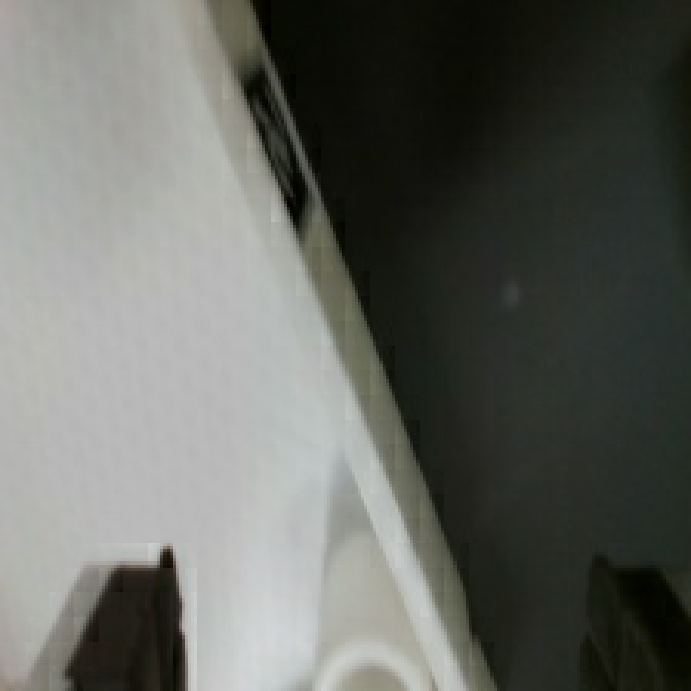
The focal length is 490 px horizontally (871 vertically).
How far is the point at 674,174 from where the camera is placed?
0.126 metres

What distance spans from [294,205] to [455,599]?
0.269ft

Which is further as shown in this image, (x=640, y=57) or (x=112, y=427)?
(x=112, y=427)

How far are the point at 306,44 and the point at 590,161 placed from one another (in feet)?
0.244

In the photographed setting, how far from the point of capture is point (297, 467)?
0.146 meters

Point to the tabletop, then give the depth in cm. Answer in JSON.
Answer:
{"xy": [124, 371], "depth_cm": 14.1}

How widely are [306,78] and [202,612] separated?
10.2cm

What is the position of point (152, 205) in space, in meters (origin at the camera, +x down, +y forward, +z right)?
(-0.020, 0.130, -0.052)

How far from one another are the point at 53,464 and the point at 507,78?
0.144m

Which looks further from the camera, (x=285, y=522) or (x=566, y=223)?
(x=285, y=522)

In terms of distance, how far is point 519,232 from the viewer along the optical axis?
0.429ft

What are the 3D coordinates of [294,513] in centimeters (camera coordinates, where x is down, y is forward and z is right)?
(3.0, 15.0, -1.7)

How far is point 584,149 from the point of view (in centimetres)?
12.5

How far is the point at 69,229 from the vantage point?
0.132 meters

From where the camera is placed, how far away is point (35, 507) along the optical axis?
0.501ft

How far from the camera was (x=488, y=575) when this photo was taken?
0.156m

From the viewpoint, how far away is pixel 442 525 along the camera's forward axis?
0.501 ft

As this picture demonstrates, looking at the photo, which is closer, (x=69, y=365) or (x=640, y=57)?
(x=640, y=57)
